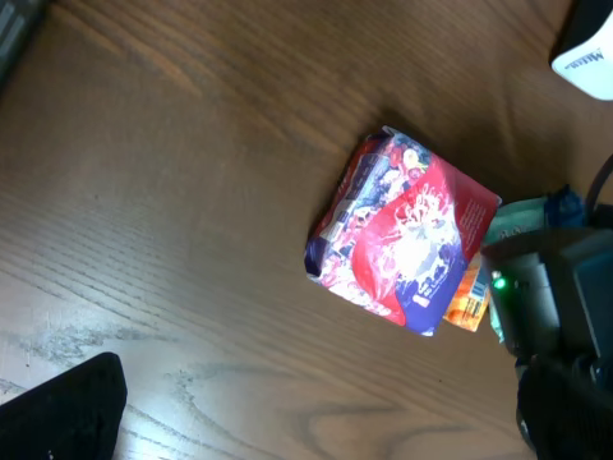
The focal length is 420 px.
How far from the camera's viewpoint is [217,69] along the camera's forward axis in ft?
1.039

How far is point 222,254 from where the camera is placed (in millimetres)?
334

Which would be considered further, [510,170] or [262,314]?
[510,170]

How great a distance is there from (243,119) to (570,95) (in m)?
0.327

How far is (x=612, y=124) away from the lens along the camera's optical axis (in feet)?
1.380

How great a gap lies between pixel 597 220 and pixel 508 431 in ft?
0.941

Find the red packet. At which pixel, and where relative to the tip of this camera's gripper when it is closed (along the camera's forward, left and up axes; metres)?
[405, 230], offset (0.213, -0.072, 0.033)

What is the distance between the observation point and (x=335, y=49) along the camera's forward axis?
339mm

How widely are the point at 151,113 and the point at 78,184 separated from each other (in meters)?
0.073

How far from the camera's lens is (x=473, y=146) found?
38.4 centimetres

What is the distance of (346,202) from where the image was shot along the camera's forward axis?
0.307 meters

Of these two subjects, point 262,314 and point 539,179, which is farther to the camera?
point 539,179

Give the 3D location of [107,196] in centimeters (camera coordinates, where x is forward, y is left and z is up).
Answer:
(30.5, 14.4, 2.5)

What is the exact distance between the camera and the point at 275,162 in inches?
13.27

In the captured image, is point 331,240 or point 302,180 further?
point 302,180

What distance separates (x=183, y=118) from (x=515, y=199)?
318 mm

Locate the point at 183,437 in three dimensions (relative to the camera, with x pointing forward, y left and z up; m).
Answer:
(0.343, 0.101, -0.171)

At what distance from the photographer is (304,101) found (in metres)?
0.338
